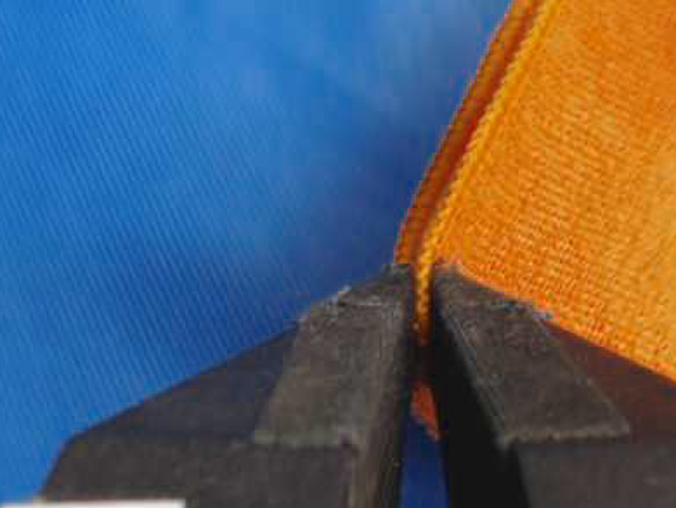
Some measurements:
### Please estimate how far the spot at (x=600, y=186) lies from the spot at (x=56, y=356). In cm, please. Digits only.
9.9

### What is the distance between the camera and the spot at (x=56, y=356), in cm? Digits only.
19.7

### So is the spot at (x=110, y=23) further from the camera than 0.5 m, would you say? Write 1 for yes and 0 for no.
0

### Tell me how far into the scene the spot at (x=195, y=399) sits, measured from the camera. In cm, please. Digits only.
9.2

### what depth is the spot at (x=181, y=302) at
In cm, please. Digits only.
19.9

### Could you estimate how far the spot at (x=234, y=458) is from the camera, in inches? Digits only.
3.1

